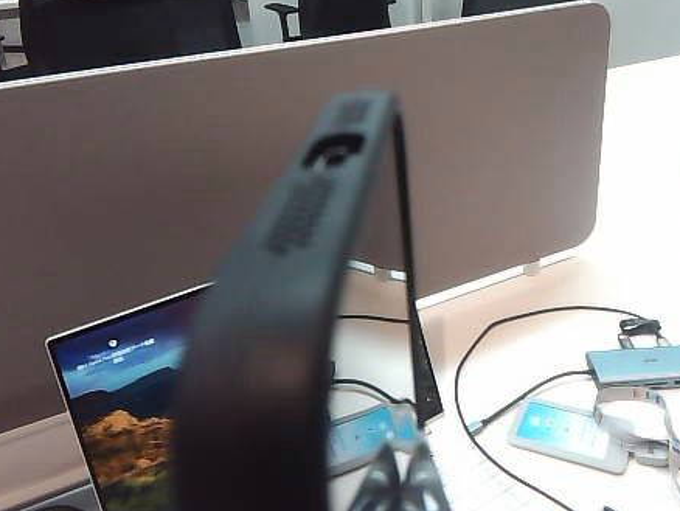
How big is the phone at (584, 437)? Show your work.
True span ≈ 10.3 cm
Edges: (516, 419), (624, 448)
Apparent span = √((624 − 516)² + (448 − 419)²) = 112 px
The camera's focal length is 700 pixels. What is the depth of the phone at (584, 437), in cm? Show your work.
Depth = focal length × true span ÷ apparent span = 700 × 10.3 ÷ 112 = 64.4 cm
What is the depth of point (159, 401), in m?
0.560
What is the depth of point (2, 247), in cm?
60.4
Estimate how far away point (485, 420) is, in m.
0.691
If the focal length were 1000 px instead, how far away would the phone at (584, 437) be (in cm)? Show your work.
Depth = focal length × true span ÷ apparent span = 1000 × 10.3 ÷ 112 = 92.0 cm
